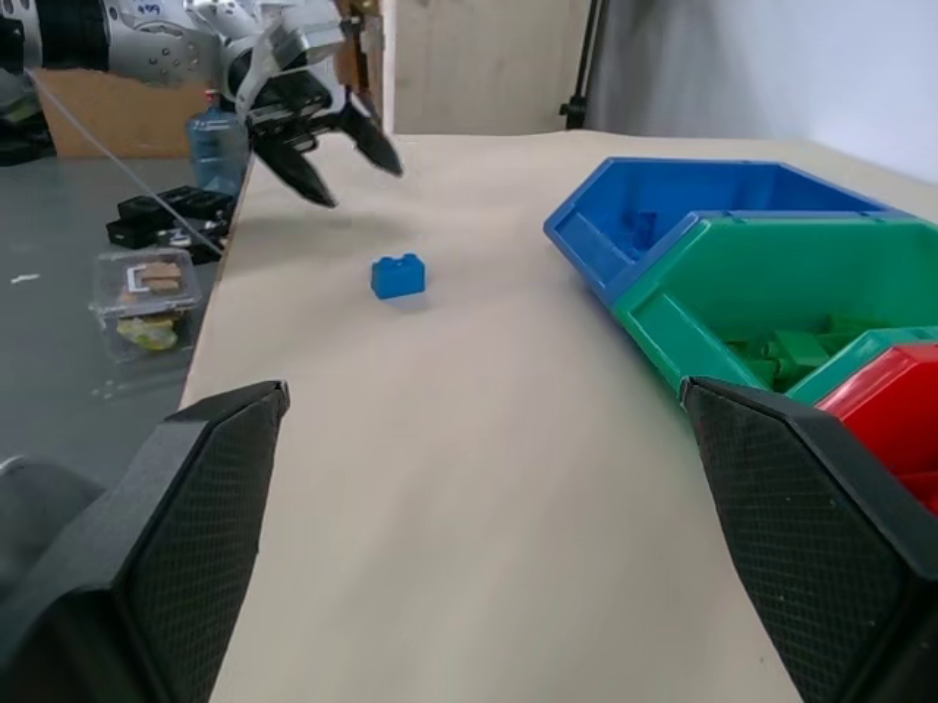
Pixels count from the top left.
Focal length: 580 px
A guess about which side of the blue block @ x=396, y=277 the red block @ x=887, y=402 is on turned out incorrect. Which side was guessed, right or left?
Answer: Left.
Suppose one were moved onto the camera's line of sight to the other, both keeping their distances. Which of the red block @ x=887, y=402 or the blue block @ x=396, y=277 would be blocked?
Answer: The blue block.
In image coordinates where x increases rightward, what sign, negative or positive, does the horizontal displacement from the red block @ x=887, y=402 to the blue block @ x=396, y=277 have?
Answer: Negative.
